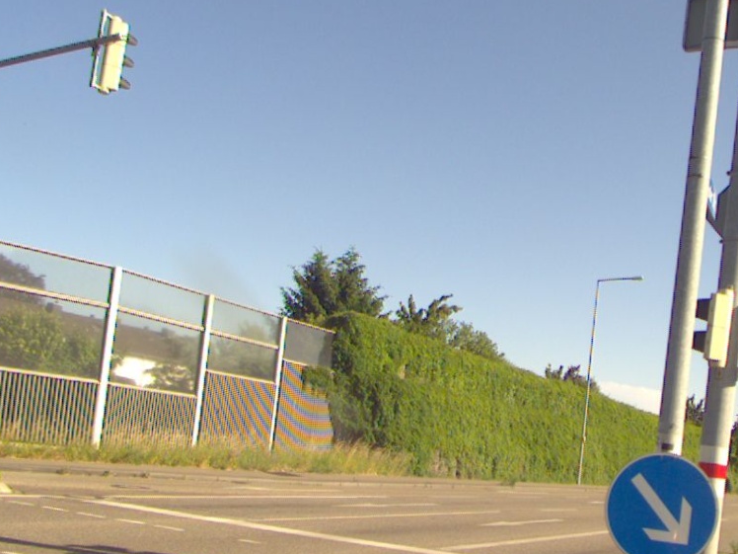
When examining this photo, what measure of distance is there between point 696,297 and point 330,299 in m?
45.5

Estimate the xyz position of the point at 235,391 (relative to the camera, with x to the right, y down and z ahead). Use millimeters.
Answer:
(-4316, 3608, 32039)

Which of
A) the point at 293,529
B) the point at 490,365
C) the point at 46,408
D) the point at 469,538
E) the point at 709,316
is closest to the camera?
the point at 709,316

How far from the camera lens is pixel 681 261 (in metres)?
6.68

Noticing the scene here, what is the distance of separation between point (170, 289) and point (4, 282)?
5.16 metres

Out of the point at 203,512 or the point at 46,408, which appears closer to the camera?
the point at 203,512

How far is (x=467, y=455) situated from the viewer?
42639 millimetres

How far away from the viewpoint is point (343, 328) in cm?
3781

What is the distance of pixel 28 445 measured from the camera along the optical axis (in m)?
25.2

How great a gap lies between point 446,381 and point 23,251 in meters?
22.0

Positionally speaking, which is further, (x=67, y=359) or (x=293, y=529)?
(x=67, y=359)

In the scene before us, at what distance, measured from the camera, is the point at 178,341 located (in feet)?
98.4

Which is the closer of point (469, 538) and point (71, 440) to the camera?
point (469, 538)

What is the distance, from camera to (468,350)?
4795 cm

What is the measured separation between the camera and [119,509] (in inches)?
609

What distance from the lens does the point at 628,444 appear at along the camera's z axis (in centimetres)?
6583

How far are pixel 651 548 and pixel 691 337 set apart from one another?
208 cm

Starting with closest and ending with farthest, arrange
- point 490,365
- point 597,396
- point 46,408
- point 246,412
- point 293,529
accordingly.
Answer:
1. point 293,529
2. point 46,408
3. point 246,412
4. point 490,365
5. point 597,396

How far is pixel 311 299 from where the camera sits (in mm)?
51163

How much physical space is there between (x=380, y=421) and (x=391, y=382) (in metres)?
1.56

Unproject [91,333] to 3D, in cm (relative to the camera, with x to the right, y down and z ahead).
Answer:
(-754, 155, 2737)

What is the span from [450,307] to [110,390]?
88.1 feet

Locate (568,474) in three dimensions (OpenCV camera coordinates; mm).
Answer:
(11381, 10693, 53745)
